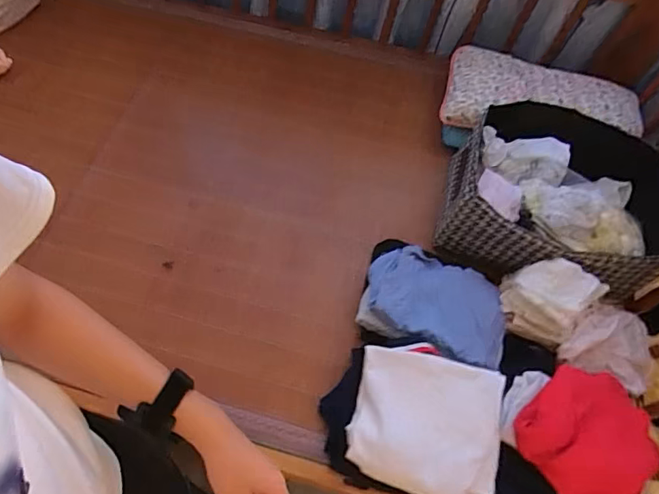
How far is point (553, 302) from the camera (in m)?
0.86
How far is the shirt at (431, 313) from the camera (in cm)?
92.6
